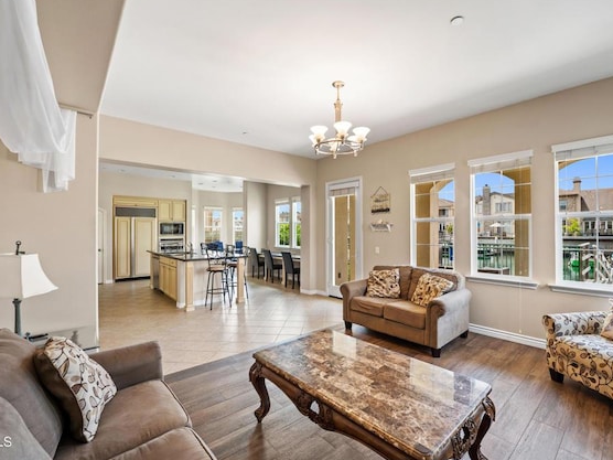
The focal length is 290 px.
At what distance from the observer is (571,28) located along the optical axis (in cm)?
225

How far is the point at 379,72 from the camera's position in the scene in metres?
2.96

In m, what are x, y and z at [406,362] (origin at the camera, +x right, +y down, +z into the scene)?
(0.70, 0.93, 2.04)

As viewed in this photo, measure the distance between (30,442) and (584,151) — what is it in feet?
15.7

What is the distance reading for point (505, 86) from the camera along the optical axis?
3.20 meters

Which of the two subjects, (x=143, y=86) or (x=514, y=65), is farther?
(x=143, y=86)

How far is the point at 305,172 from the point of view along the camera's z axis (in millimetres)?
6370

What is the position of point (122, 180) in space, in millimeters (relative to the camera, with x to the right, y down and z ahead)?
(-4971, -1355, 8175)

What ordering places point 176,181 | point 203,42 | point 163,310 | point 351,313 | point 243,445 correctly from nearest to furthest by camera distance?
point 243,445, point 203,42, point 351,313, point 163,310, point 176,181

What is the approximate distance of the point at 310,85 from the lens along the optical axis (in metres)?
3.26

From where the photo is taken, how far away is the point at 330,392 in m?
1.66

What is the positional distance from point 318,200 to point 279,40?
4205 mm

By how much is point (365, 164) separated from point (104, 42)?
4.33m

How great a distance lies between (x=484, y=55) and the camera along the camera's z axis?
8.65ft

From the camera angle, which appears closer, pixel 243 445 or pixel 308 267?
pixel 243 445

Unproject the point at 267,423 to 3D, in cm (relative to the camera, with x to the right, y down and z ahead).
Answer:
(-28, 141, 217)

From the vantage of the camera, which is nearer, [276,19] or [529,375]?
[276,19]

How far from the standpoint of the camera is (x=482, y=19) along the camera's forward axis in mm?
2183

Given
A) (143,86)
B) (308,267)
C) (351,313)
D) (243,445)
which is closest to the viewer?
(243,445)

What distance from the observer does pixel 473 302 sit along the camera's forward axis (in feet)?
13.3

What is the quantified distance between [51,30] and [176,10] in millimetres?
798

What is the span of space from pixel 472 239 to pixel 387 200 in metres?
1.55

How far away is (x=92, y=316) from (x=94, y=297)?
0.62ft
